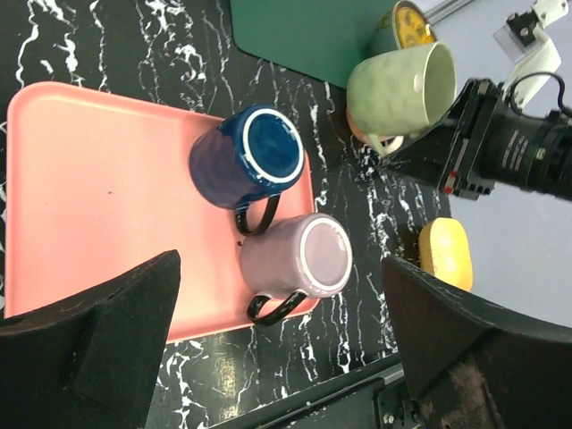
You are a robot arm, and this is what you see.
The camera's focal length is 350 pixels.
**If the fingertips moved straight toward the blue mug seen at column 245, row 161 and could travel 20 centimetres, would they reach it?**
Yep.

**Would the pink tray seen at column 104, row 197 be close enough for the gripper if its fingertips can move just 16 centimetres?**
Nope.

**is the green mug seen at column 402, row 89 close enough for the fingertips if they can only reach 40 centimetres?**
Yep.

